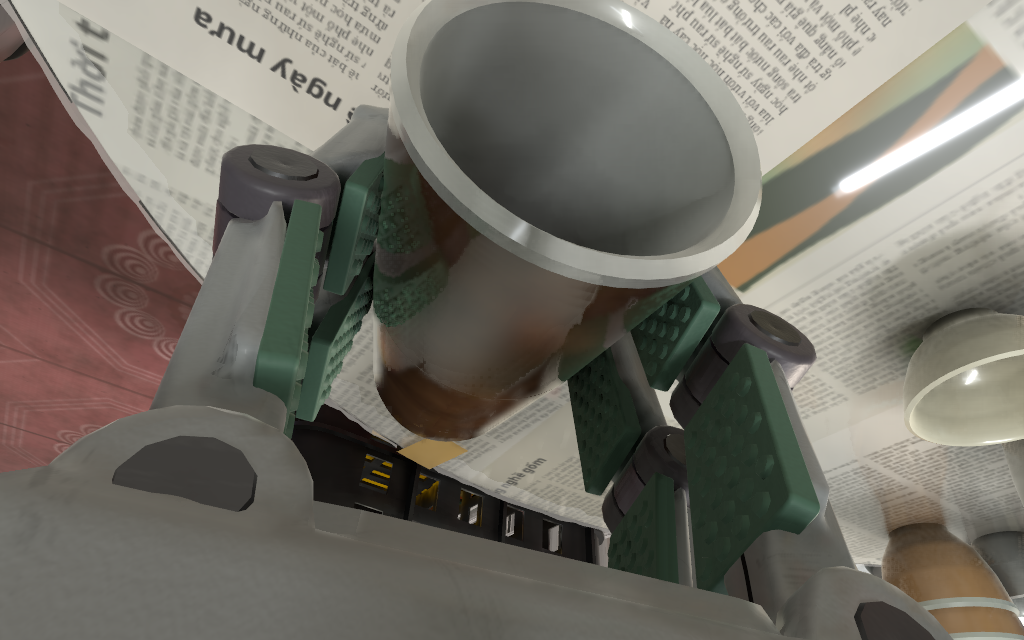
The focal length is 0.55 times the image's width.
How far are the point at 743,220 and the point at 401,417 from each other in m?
0.106

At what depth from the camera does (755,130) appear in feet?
0.579

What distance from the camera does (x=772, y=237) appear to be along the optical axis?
0.207m

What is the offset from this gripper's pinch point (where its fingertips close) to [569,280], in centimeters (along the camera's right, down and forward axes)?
(1.1, 0.1, -5.2)

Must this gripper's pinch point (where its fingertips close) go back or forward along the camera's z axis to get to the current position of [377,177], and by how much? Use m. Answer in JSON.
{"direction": "back", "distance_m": 0.036}

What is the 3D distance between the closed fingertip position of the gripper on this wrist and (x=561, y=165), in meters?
0.033

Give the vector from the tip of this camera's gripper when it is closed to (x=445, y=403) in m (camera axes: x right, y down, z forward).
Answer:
(-0.012, 0.026, 0.003)

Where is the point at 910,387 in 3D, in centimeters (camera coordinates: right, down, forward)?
(15.2, 2.6, 22.0)

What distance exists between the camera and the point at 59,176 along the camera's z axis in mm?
654

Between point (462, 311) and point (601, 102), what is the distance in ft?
0.185

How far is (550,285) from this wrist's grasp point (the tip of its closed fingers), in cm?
5.1

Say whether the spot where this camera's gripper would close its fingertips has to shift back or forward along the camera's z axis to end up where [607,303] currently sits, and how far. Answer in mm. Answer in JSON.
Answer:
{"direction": "back", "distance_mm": 46}

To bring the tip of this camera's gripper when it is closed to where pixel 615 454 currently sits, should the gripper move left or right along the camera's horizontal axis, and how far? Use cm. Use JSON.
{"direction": "right", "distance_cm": 2.4}

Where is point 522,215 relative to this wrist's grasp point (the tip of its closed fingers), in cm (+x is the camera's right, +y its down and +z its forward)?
(0.6, -2.0, 2.0)

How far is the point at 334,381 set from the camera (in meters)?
0.292

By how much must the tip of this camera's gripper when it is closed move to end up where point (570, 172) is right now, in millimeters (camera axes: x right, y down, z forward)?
(17, -27, 5)

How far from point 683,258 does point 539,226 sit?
75 mm

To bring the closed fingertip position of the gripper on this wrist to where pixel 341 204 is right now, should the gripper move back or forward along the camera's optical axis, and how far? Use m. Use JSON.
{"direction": "back", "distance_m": 0.041}

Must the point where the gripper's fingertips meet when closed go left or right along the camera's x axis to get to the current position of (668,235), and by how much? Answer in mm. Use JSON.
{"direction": "right", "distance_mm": 34}

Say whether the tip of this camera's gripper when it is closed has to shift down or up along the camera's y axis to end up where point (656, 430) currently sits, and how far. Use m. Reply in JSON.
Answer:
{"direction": "down", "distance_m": 0.028}
